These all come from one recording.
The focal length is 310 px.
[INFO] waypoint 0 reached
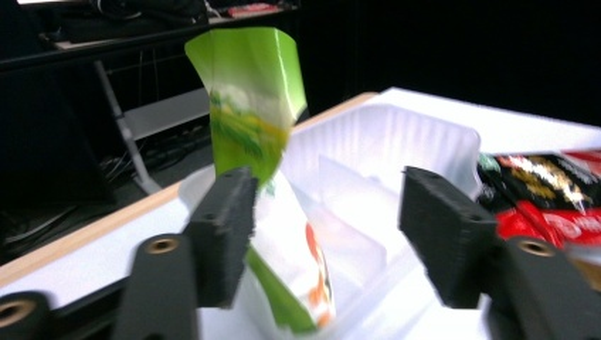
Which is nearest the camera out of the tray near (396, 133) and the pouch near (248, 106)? The pouch.
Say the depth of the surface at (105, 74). 129 cm.
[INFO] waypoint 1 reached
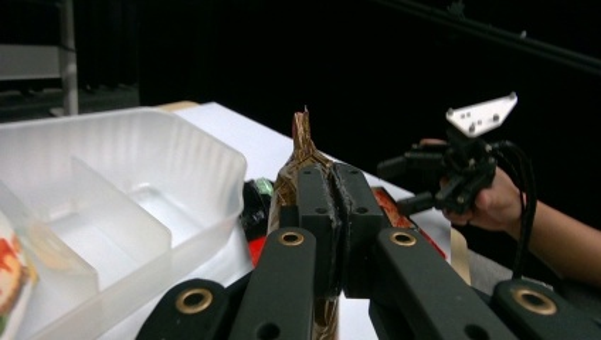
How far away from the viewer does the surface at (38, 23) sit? 152 cm.
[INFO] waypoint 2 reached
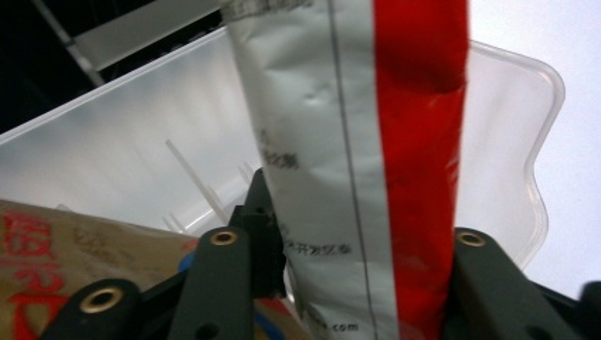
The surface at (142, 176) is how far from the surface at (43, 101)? 121 cm.
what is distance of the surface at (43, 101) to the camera 103 cm.
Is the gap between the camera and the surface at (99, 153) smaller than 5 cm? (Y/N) N.
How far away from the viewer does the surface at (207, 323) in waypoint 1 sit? 5 cm.
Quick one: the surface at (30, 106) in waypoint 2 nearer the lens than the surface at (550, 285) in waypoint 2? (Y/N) N.
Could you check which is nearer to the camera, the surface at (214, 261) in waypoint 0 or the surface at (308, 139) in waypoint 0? The surface at (214, 261) in waypoint 0.
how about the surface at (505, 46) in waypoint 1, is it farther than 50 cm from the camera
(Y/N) Y.
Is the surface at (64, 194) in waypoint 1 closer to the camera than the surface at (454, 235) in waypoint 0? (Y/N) N.
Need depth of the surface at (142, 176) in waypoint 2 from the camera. 15 cm.
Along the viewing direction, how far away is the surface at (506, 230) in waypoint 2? 15 cm.
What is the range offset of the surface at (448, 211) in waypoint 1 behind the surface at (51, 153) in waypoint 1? 15 cm.
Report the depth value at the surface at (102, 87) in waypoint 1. 208 cm.
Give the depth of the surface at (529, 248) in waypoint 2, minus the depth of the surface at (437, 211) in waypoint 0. 7 cm.
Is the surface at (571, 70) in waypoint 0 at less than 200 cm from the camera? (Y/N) Y.
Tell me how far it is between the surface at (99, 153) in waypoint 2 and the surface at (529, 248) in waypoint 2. 20 cm.
